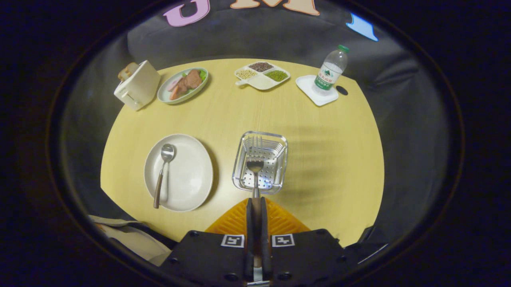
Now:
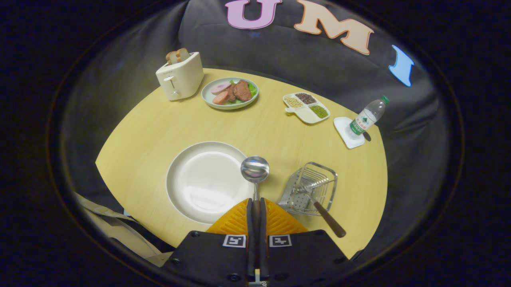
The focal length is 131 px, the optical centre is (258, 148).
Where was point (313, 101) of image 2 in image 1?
[270, 67]
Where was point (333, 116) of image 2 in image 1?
[294, 77]
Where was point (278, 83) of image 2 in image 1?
[230, 60]
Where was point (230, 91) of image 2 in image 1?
[181, 84]
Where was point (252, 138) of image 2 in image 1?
[207, 120]
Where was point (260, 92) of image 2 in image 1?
[212, 74]
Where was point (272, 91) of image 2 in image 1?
[224, 70]
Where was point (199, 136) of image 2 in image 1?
[163, 134]
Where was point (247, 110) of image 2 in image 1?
[200, 95]
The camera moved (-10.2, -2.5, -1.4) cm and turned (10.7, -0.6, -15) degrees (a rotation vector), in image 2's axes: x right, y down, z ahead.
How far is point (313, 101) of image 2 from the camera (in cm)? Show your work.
Same point in image 1: (270, 67)
Lens distortion: too large to triangulate
Estimated depth ≈ 46.9 cm
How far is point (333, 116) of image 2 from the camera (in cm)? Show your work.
Same point in image 1: (294, 77)
Lens distortion: too large to triangulate
Estimated depth ≈ 45.5 cm
